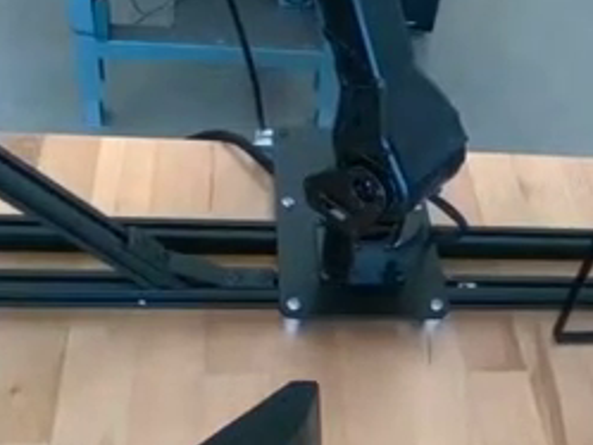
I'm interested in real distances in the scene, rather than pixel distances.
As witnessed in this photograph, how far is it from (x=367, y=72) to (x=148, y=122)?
5.431ft

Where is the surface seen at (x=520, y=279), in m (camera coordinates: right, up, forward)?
(0.182, -0.046, 0.600)

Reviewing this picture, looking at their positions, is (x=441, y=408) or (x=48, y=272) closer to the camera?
(x=441, y=408)

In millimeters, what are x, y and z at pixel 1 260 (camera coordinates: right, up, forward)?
(-214, -29, 588)

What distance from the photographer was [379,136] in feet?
1.551

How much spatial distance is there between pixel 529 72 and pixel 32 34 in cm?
150.3

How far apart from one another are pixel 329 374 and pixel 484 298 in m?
0.142

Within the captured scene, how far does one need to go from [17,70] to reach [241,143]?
166.8 centimetres

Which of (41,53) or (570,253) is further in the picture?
(41,53)

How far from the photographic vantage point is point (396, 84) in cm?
47.2

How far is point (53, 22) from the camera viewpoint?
2.367 meters

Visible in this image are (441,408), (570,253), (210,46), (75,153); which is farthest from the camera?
(210,46)

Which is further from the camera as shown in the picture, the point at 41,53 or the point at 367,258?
the point at 41,53

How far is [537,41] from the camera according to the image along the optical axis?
8.471ft

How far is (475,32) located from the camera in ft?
8.509

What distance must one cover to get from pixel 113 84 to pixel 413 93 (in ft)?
5.858

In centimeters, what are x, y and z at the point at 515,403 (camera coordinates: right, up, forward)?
(16.0, -13.2, 53.4)

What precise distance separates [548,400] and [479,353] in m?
0.062

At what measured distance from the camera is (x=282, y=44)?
1.992 m

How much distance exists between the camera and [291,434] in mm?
86

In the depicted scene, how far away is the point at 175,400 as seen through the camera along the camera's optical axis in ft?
1.707

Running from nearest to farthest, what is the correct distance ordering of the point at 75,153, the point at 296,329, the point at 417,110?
the point at 417,110, the point at 296,329, the point at 75,153

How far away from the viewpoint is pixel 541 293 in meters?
0.594
